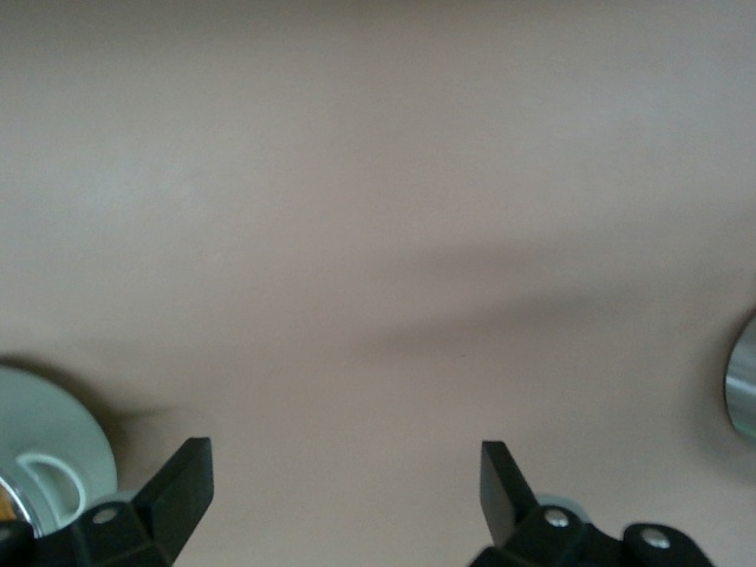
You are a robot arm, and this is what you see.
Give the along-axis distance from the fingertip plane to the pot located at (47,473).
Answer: 22.0 centimeters.
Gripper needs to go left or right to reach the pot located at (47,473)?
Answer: Left.
